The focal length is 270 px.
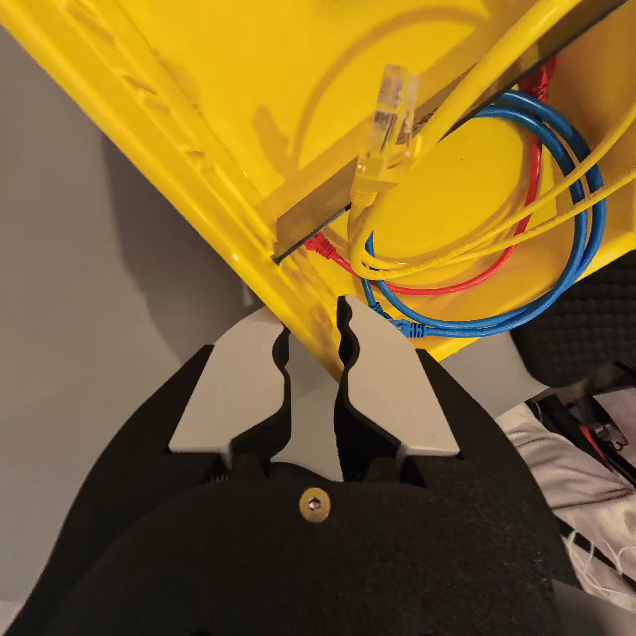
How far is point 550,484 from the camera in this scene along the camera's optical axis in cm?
37.4

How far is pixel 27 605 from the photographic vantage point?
4.1 centimetres

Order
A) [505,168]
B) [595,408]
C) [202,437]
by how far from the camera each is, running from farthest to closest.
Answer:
[595,408] → [505,168] → [202,437]

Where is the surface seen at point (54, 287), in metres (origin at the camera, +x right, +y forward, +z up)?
(-0.176, 0.178, 0.020)

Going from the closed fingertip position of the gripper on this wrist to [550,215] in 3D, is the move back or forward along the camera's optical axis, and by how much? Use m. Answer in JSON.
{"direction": "forward", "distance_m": 0.055}

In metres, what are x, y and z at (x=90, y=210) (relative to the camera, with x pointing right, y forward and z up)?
(-0.136, 0.160, 0.065)

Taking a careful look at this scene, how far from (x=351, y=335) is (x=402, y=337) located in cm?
1.9

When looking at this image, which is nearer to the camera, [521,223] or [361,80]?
[361,80]

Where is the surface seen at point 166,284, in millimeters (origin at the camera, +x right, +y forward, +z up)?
(-108, 190, 24)

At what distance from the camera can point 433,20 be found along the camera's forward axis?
139mm

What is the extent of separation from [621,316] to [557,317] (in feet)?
0.253

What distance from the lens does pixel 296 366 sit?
251 mm

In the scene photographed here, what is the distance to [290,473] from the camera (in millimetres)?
319

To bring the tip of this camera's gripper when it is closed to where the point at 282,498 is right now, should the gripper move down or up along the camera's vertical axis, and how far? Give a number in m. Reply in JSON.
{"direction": "down", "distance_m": 0.042}

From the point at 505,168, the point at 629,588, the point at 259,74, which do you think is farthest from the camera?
the point at 629,588

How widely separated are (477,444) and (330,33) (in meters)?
0.192

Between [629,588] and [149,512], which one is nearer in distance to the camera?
[149,512]

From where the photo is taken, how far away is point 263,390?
0.077 m

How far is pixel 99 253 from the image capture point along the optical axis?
17.3cm

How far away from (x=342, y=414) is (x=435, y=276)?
181mm

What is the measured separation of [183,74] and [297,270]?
0.114m

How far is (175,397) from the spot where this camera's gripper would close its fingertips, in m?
0.085

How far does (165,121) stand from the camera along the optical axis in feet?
0.306

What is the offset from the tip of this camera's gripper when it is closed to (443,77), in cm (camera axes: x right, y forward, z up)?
(7.3, 0.8, 12.8)

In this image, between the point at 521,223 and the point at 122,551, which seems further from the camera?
the point at 521,223

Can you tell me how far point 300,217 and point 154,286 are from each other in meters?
0.121

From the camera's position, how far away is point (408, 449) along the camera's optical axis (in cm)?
6.3
